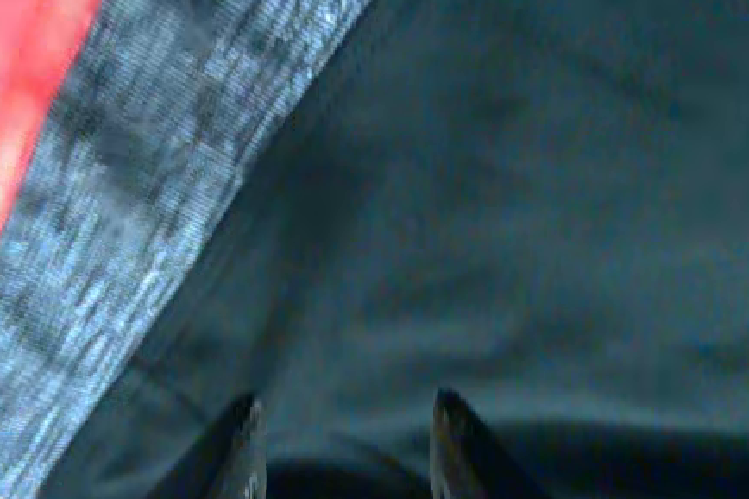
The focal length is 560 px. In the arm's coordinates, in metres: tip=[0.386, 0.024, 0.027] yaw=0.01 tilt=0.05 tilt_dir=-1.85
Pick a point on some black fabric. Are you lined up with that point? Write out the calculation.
Black fabric: at (563, 221)
Where the gripper would land: (351, 300)
Gap right in the picture ≈ 0.044 m
Gap up in the picture ≈ 0.019 m
Picture right, in the arm's axes = (cos(yaw), sin(yaw)) = (cos(0.01), sin(0.01)) = (1.000, 0.010)
Picture up, in the arm's axes = (-sin(yaw), cos(yaw)) = (-0.010, 1.000)
Move = gap right · picture right + gap up · picture up = 0.044 · (1.000, 0.010) + 0.019 · (-0.010, 1.000) = (0.044, 0.019) m
Target = tip + move = (0.386, 0.024) + (0.044, 0.019) = (0.430, 0.043) m
Distance to move = √(0.044² + 0.019²) = 0.048 m
Lined up (within 0.02 m)? 0.048 ≥ 0.02, so no
